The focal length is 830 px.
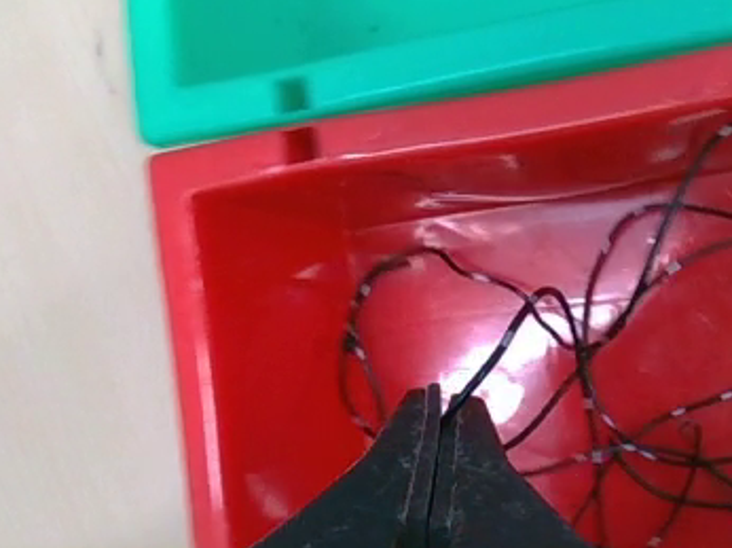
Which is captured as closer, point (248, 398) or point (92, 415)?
point (248, 398)

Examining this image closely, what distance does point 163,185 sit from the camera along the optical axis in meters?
0.173

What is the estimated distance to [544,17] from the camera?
0.482ft

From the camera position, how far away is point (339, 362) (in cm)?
22.1

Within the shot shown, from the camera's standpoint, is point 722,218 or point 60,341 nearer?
point 722,218

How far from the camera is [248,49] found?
201 mm

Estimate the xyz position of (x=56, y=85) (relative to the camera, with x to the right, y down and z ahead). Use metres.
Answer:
(-0.098, -0.060, 0.283)

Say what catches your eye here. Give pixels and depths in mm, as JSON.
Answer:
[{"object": "red bin", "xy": [221, 348], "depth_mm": 173}]

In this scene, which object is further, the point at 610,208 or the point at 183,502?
the point at 183,502

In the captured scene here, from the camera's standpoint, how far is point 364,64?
0.158 m

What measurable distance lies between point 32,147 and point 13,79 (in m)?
0.024

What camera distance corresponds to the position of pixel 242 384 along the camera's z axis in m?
0.177

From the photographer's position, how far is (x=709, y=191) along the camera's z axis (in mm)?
205

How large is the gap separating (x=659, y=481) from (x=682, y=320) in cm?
4.3

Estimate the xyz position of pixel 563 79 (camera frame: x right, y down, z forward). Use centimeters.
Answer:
(3.5, -3.5, 14.7)

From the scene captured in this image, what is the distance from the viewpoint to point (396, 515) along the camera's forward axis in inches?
3.51

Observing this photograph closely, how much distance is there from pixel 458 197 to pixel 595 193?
0.036 m
